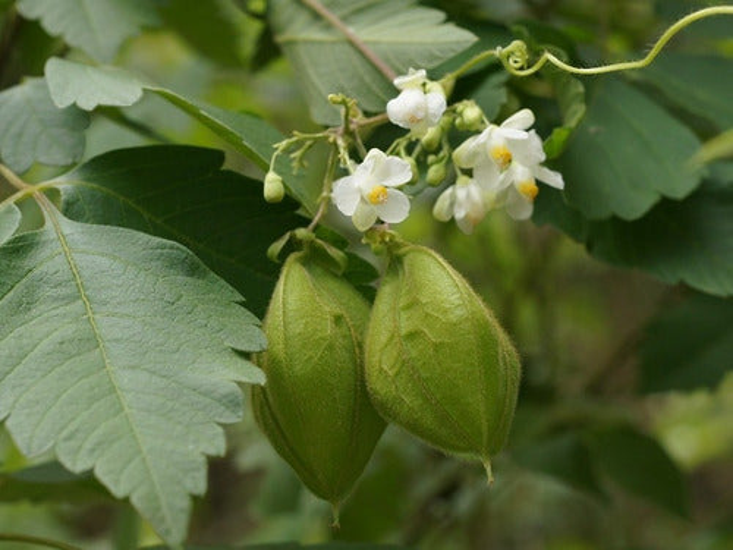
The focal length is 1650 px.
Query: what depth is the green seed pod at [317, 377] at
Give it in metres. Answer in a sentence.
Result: In camera coordinates, the green seed pod at [317, 377] has a depth of 0.325 metres.
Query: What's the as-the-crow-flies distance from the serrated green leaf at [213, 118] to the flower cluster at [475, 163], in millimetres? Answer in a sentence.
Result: The vector from the serrated green leaf at [213, 118] to the flower cluster at [475, 163] has a length of 57 millimetres.
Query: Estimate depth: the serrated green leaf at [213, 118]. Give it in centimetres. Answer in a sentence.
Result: Measured from the camera, the serrated green leaf at [213, 118] is 34.3 centimetres away.
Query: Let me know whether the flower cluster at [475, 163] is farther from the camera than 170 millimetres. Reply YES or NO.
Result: YES.
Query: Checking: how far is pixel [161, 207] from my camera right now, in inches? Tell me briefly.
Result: Measured from the camera, pixel [161, 207] is 13.9 inches away.
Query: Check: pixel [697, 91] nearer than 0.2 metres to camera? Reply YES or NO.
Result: NO.
